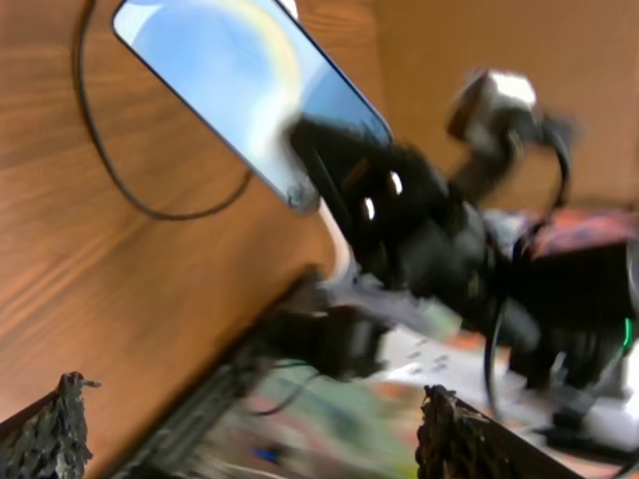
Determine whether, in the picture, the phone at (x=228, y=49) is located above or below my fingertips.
above
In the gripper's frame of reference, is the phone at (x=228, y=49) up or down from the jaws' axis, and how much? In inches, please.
up by 2.5in
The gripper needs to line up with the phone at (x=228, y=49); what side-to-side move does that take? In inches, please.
left by 0.7in
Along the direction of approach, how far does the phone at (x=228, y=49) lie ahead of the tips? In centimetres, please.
20.0cm
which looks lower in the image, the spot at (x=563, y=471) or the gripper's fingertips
the spot at (x=563, y=471)
